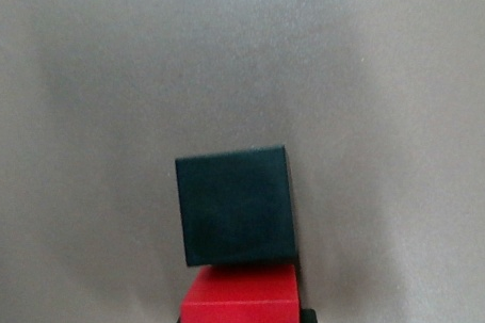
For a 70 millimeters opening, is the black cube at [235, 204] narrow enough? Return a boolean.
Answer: True
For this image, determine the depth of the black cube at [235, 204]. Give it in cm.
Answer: 13 centimeters.
